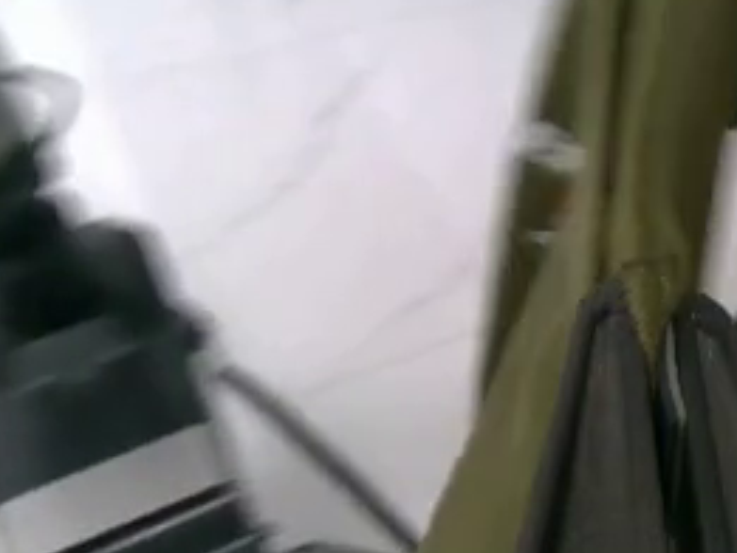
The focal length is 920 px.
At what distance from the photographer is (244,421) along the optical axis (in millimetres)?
1283

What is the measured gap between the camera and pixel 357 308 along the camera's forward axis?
139.9 cm

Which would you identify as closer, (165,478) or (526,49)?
(165,478)

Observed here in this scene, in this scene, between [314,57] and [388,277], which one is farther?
[314,57]

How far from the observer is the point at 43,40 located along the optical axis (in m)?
1.865

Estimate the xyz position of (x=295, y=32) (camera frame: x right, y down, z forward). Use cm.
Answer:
(-12.9, -46.9, 186.0)

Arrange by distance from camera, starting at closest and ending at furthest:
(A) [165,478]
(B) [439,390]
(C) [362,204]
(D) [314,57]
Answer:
(A) [165,478] → (B) [439,390] → (C) [362,204] → (D) [314,57]

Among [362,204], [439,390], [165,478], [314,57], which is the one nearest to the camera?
[165,478]

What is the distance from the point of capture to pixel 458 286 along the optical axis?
55.79 inches

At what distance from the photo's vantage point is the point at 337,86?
174.6 centimetres

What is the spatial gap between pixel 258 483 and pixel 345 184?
0.561m

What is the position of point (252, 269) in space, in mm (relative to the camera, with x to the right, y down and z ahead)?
(-166, -9, 1461)

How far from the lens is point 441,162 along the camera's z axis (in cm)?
160.3

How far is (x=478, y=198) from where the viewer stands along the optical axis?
60.44 inches

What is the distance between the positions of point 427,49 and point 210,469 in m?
1.328

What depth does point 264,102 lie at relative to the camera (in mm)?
1720

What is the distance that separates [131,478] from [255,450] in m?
0.630

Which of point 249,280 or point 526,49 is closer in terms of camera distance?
point 249,280

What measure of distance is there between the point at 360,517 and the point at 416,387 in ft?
0.691

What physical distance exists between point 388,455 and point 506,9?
3.463 ft

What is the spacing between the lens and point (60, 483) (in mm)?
635

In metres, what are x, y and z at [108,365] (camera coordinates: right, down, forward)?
(-0.171, 0.062, 0.671)

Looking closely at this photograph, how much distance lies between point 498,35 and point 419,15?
6.64 inches
